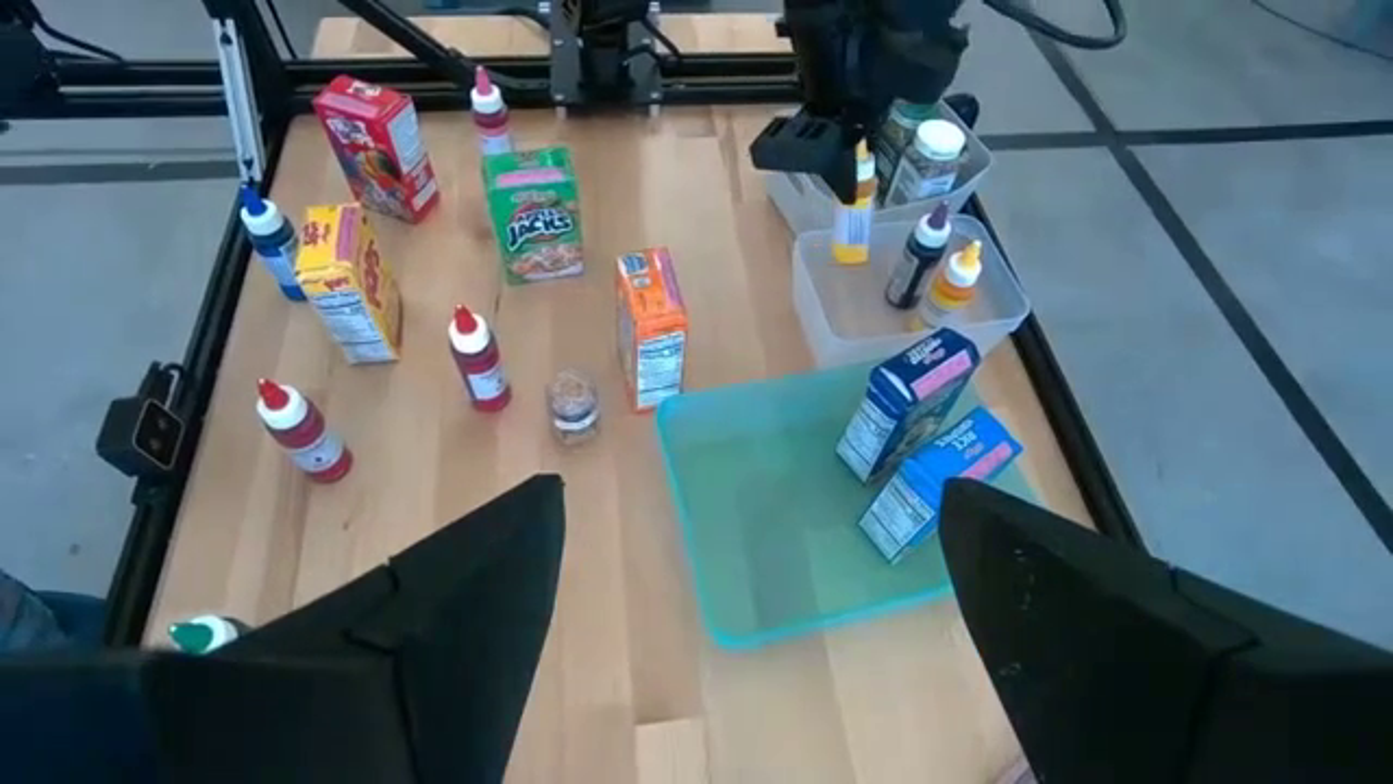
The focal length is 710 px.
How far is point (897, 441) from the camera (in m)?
0.53
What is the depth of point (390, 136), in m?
0.62
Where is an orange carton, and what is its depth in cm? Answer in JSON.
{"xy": [649, 297], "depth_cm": 51.0}
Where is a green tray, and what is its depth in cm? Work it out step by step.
Position in the image: (791, 569)
Opposite edges: (770, 381), (832, 623)
Apparent size = √((832 - 770)² + (623 - 381)²) = 250 px
True size ≈ 18.5 cm
Depth = focal length · true size / apparent size = 710 · 18.5 / 250 = 52.5 cm
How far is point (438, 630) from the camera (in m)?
0.07
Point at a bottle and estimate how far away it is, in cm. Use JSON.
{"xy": [292, 417], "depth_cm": 48.0}
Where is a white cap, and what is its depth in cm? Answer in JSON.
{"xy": [941, 140], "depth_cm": 65.3}
